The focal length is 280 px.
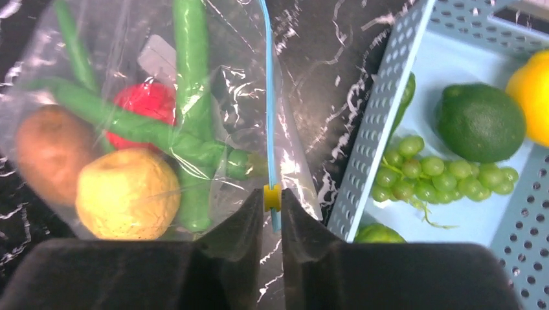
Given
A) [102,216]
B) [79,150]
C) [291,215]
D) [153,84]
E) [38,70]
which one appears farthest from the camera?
[38,70]

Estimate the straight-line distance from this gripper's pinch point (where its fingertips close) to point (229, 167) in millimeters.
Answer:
85

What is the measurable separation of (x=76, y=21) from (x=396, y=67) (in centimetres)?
29.9

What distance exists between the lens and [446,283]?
0.031 meters

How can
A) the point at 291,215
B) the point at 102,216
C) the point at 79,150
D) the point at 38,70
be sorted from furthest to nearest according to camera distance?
the point at 38,70 → the point at 79,150 → the point at 102,216 → the point at 291,215

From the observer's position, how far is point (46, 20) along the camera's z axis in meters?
0.266

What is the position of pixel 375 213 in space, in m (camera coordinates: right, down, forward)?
(0.111, 0.062, 0.310)

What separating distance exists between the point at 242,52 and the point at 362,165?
0.157 meters

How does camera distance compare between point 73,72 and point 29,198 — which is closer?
point 73,72

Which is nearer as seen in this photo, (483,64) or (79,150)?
(79,150)

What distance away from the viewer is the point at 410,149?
0.270 meters

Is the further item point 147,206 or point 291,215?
point 147,206

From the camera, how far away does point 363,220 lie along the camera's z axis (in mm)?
311

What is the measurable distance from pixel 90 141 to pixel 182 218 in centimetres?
9.9

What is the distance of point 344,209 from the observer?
0.891ft

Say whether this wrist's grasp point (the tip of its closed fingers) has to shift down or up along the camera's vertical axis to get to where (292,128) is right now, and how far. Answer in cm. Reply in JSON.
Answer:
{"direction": "up", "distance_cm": 4.9}

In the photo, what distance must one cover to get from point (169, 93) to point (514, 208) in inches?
14.76

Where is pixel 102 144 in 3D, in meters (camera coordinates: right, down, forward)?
(-0.141, -0.011, 0.228)

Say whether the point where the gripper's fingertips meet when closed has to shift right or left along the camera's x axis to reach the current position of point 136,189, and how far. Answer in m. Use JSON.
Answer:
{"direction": "left", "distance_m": 0.096}

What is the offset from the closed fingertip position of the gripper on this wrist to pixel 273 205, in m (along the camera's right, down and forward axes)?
(0.001, 0.004, -0.009)

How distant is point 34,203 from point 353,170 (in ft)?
1.091

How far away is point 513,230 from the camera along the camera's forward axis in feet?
0.981

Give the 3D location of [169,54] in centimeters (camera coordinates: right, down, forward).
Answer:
(-9.6, -9.5, 25.5)

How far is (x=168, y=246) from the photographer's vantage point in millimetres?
34

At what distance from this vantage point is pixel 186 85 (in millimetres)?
218

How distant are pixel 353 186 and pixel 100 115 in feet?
0.754

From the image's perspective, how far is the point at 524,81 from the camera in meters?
0.253
